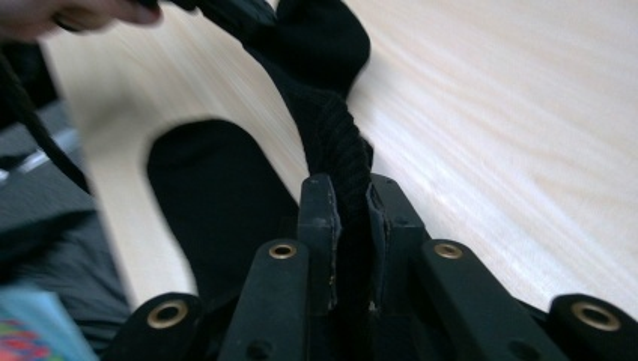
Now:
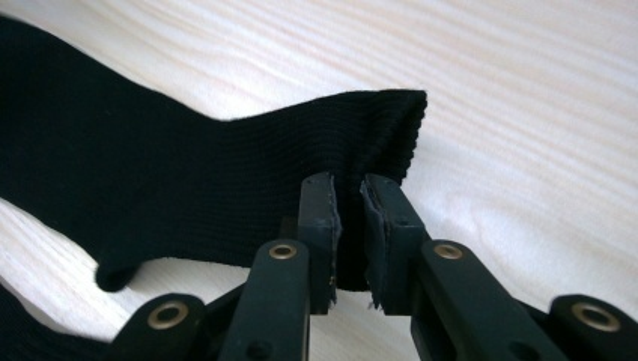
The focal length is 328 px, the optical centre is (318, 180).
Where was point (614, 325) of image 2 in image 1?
on the gripper
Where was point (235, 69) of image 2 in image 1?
[481, 107]
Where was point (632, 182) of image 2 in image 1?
out of view
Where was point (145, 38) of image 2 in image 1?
[409, 71]
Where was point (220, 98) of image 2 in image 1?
[467, 126]
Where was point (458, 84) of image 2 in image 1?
out of view
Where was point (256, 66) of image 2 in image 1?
[499, 108]
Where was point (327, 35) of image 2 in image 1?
[566, 94]
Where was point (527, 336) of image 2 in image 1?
on the gripper
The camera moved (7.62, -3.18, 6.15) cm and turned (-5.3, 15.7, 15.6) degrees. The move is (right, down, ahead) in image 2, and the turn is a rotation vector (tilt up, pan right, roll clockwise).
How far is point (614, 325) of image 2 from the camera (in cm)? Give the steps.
In image 1: it moves with the camera, so can't triangulate
Depth by eye ≈ 5.3 cm
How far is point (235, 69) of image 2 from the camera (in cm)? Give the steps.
In image 1: (481, 107)
Lens distortion: small
Corrected for the turn = (481, 107) rotated by (5.3, -15.7, -15.6) degrees = (357, 54)
Disparity in x = 357 - 235 = 122 px
Pixels from centre = 357 - 318 = 39 px
Depth = (focal length * move right - pixels from centre * move ahead) / disparity = (328 * 7.62 - 39 * 6.15) / 122 = (2499.36 - 239.85) / 122 = 2259.51 / 122 = 18.5 cm
